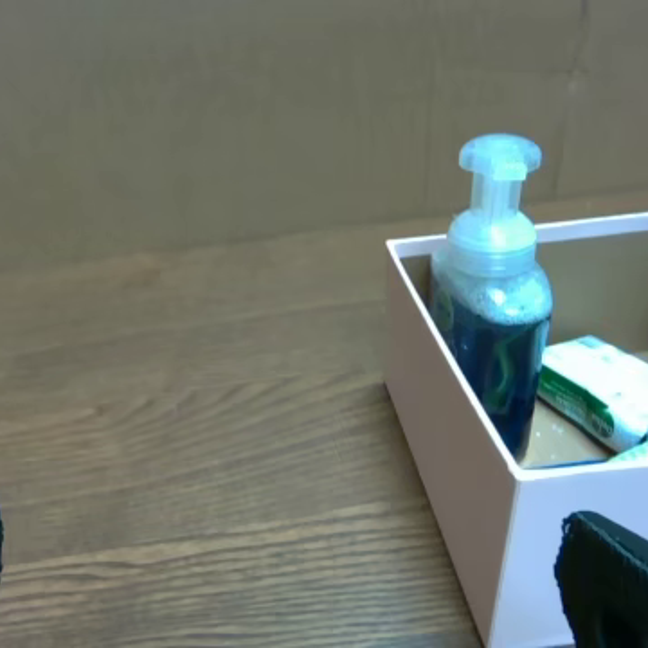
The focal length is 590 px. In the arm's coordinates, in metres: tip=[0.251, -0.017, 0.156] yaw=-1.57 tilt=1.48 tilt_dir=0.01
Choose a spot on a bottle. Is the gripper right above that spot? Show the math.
Bottle: at (488, 279)
Spot straight below the gripper: below the picture
Error right in the picture ≈ 0.095 m
Error up in the picture ≈ 0.187 m
Picture right, in the arm's axes = (cos(yaw), sin(yaw)) = (cos(-1.57), sin(-1.57)) = (0.001, -1.000)
Picture up, in the arm's axes = (-sin(yaw), cos(yaw)) = (1.000, 0.001)
Move = error right · picture right + error up · picture up = 0.095 · (0.001, -1.000) + 0.187 · (1.000, 0.001) = (0.187, -0.095) m
Goal = tip + move = (0.251, -0.017) + (0.187, -0.095) = (0.438, -0.112) m
Distance to move = √(0.187² + (-0.095)²) = 0.210 m
Lined up (within 0.02 m)? 0.210 ≥ 0.02, so no
